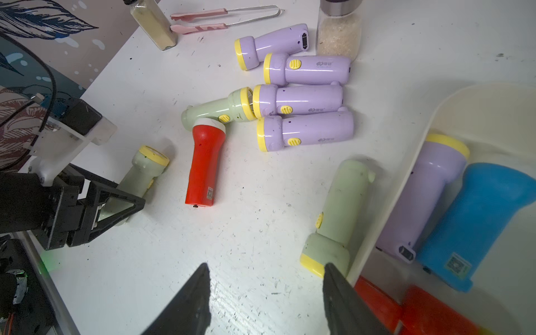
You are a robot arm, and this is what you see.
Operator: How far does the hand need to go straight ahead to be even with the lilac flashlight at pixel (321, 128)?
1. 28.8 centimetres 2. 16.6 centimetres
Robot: 2. 16.6 centimetres
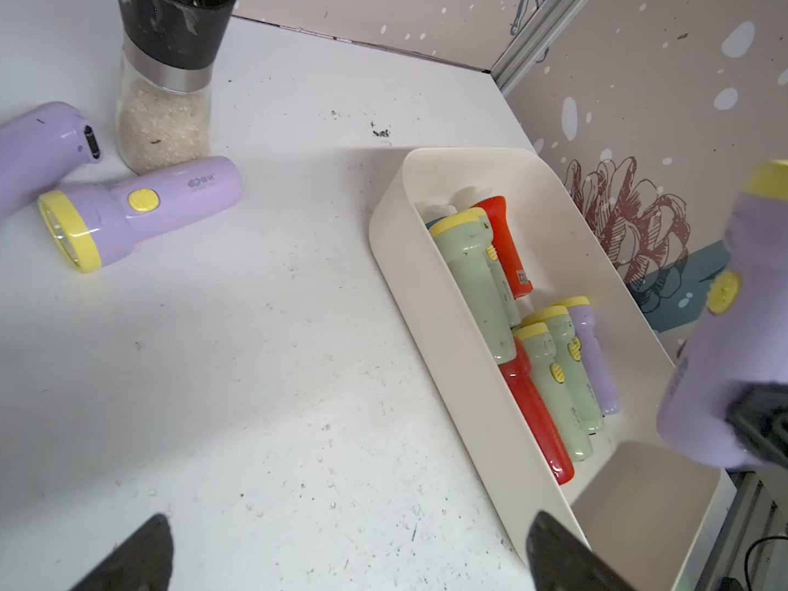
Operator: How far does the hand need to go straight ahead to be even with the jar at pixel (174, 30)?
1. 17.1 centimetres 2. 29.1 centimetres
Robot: 1. 17.1 centimetres
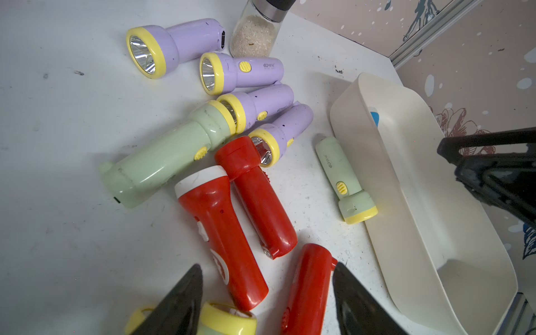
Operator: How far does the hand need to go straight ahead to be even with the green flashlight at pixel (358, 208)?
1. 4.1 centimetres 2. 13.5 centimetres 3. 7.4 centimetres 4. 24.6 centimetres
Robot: 2. 13.5 centimetres
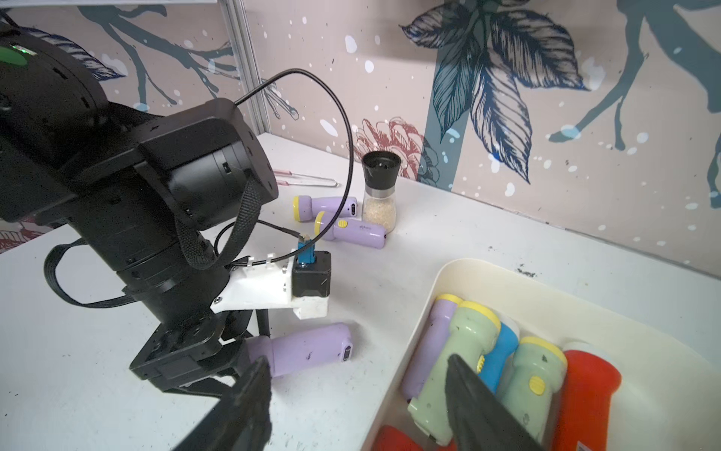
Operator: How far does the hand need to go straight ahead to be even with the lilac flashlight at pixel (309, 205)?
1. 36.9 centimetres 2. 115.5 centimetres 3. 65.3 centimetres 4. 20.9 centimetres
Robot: 1. 36.9 centimetres
